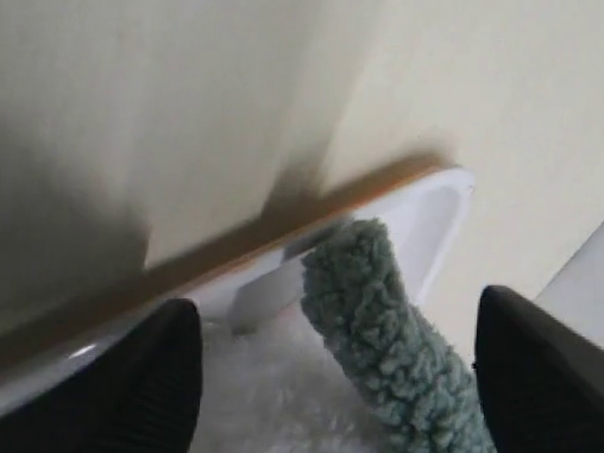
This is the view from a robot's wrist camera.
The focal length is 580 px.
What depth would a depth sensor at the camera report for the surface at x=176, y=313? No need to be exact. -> 11 centimeters
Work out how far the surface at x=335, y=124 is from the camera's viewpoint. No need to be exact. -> 14 centimeters
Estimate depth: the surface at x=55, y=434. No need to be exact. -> 7 centimeters
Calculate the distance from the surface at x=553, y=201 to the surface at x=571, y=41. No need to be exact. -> 14 centimeters
